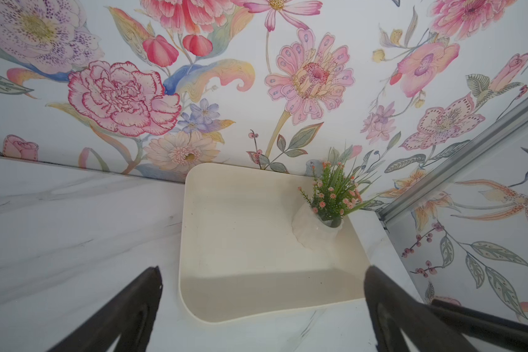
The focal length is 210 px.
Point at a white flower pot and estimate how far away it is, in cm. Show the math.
Pixel: (312, 232)
Edge pixels: (293, 218), (333, 239)
Span in pixels = √((333 − 293)² + (239 − 218)²) = 45 px
Physical span ≈ 9.4 cm
Depth = focal length × physical span / span in pixels = 210 × 9.4 / 45 = 43.9 cm
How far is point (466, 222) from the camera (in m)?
0.52
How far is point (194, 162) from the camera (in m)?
0.44
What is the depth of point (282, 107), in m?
0.38
